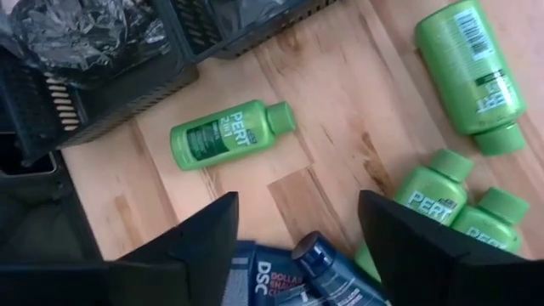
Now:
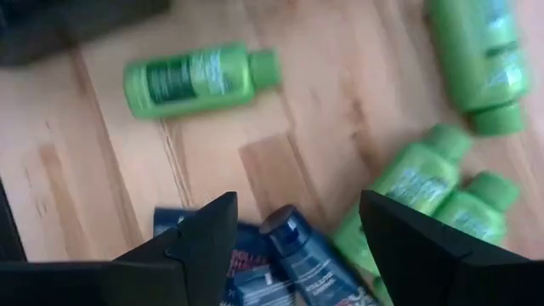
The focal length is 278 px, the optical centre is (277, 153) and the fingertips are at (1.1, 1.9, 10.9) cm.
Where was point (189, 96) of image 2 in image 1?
[221, 150]
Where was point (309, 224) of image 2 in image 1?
[334, 247]
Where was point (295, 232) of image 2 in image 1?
[321, 255]
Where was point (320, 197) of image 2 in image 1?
[343, 222]
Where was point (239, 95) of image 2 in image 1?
[262, 143]
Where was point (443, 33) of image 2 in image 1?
[433, 66]
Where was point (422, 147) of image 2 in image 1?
[428, 171]
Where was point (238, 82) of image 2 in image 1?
[259, 132]
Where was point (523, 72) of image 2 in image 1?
[516, 94]
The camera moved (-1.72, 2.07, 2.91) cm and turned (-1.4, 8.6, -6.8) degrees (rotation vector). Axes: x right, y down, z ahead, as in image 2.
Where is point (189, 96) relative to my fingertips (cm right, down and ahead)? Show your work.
In image 1: (221, 150)
Lens distortion: small
With the camera's turn undone = (221, 150) rotated by (1.4, -8.6, 6.8) degrees = (177, 133)
Shift in y = 133 − 96 = 37 px
Pixels from centre = 133 − 153 = -20 px
Depth = (focal length × move down − pixels from centre × move ahead) ÷ shift = (278 × 2.07 − (-20) × 2.91) ÷ 37 = (575.46 − (-58.2)) ÷ 37 = 633.66 ÷ 37 = 17.1 cm
Right of the camera = (x − centre x) × depth ÷ focal length = (189 − 277) × 17.1 ÷ 278 = -5.4 cm
Down from the camera = (y − centre y) × depth ÷ focal length = (96 − 153) × 17.1 ÷ 278 = -3.5 cm
From the fingertips = (right, down, depth) − fingertips = (-5.4, -3.5, 17.1) − (1.1, 1.9, 10.9) = (-6.5, -5.4, 6.2) cm
Between the fingers? no
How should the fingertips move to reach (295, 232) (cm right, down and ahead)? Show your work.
In image 1: (321, 255)
Lens distortion: small
With the camera's turn undone = (321, 255) rotated by (1.4, -8.6, 6.8) degrees = (267, 248)
Shift in x = 267 − 295 = -28 px
Pixels from centre = 267 − 277 = -10 px
Depth = (focal length × move right − pixels from centre × move ahead) ÷ shift = (278 × (-1.72) − (-10) × 2.91) ÷ (-28) = (-478.16 − (-29.1)) ÷ (-28) = -449.06 ÷ (-28) = 16.0 cm
Right of the camera = (x − centre x) × depth ÷ focal length = (295 − 277) × 16.0 ÷ 278 = 1.0 cm
Down from the camera = (y − centre y) × depth ÷ focal length = (232 − 153) × 16.0 ÷ 278 = 4.5 cm
From the fingertips = (right, down, depth) − fingertips = (1.0, 4.5, 16.0) − (1.1, 1.9, 10.9) = (-0.1, 2.6, 5.1) cm
Between the fingers? no
